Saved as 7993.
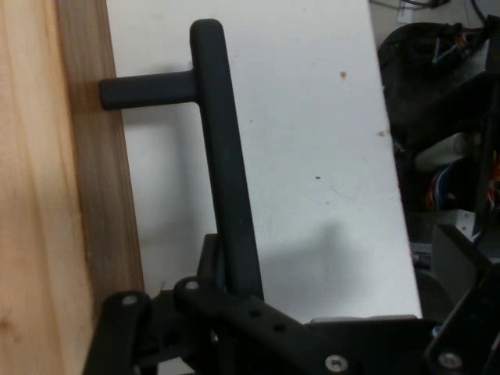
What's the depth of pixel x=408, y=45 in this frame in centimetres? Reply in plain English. Judging by eye, pixel x=408, y=45 is 69.3 cm from the camera.
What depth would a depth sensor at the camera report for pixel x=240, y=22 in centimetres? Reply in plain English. Relative to the camera, pixel x=240, y=22 sits at a depth of 27.2 cm.
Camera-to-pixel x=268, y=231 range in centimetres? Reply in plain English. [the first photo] The range from the camera to pixel x=268, y=231 is 26.3 cm.
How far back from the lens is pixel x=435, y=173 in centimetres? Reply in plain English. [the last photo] Seen from the camera, pixel x=435, y=173 lies at a depth of 65.3 cm.
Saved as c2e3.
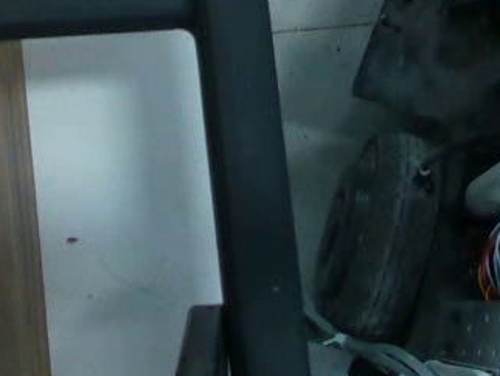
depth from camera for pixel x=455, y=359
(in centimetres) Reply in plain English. The distance between the lens and pixel x=455, y=359 is 57.5 cm.
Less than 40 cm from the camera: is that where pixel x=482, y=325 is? nope
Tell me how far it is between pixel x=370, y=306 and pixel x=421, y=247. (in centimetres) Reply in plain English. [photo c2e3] Measured point to point, pixel x=370, y=306 and pixel x=421, y=247 are 5.5 cm apart.
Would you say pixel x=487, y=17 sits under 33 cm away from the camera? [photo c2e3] nope
